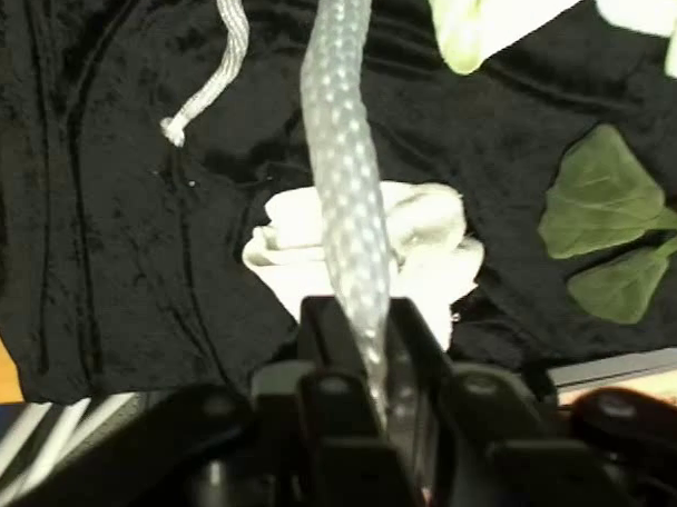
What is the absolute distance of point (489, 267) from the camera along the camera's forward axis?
74.3cm

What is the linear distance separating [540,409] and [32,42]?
0.615m

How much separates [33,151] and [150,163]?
107mm

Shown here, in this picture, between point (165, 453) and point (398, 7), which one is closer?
point (165, 453)

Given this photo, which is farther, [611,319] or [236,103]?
[611,319]

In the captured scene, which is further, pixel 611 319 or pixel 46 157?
pixel 611 319

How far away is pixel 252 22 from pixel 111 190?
20.4cm

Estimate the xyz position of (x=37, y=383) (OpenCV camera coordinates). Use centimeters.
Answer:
(-32.7, 14.2, 85.1)

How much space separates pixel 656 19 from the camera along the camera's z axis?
0.612 metres

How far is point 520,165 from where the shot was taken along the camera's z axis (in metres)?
0.688

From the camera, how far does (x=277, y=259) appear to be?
708 millimetres

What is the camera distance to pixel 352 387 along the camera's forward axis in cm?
12.9

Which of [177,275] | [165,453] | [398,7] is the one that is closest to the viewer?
[165,453]

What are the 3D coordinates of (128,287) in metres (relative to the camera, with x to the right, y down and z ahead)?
(-0.205, 0.033, 0.777)

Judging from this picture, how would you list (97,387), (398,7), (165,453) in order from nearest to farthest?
(165,453) → (398,7) → (97,387)

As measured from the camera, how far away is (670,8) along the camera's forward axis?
0.604 meters

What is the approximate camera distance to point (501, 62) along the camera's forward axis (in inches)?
25.31

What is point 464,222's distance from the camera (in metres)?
0.699

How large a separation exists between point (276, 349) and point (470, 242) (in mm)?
218

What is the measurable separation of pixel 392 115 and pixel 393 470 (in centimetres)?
58.5

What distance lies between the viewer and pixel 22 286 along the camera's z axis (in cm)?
77.9

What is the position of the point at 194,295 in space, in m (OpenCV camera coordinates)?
(-0.140, 0.040, 0.777)

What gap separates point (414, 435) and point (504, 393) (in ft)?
0.070
